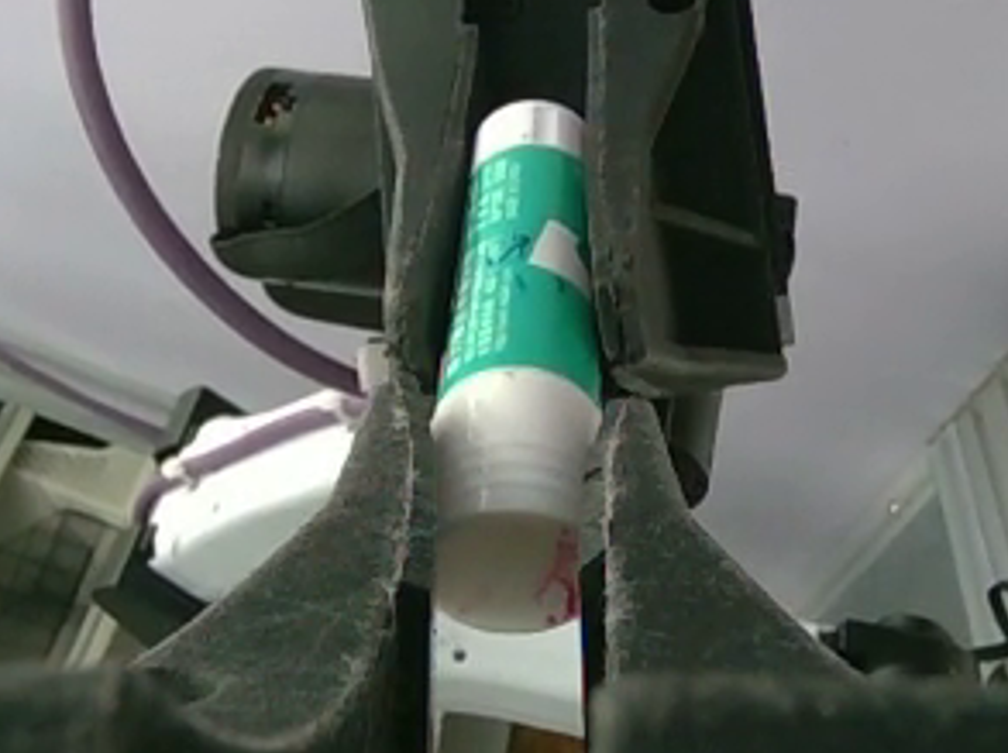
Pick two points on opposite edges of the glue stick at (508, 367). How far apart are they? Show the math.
True size ≈ 1.8 cm
Opposite edges: (445, 367), (600, 367)
Apparent size = 600 - 445 = 155 px
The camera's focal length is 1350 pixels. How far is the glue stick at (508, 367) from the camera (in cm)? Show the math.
Distance from the camera = focal length * true size / apparent size = 1350 * 1.8 / 155 = 15.7 cm
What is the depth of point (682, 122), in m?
0.236
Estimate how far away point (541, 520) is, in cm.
12.8
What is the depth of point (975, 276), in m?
0.795
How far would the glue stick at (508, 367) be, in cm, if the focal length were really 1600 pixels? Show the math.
Distance from the camera = focal length * true size / apparent size = 1600 * 1.8 / 155 = 18.6 cm
